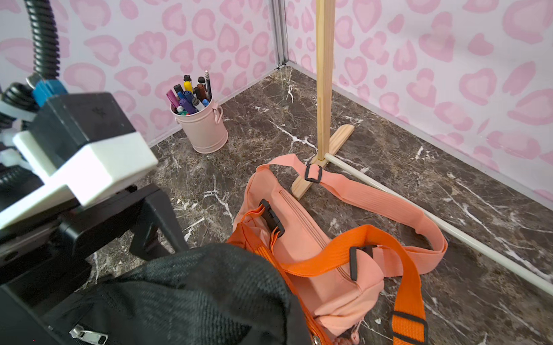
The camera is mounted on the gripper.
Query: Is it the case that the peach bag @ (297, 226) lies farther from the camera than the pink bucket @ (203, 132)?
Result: nope
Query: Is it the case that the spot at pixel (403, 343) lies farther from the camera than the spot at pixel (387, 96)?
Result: nope
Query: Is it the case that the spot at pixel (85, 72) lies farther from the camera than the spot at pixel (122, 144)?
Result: yep
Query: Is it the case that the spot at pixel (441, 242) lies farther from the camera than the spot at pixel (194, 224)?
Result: nope
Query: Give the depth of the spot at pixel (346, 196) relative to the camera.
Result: 42.8 centimetres
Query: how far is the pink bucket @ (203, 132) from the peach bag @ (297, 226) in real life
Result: 28.5 centimetres
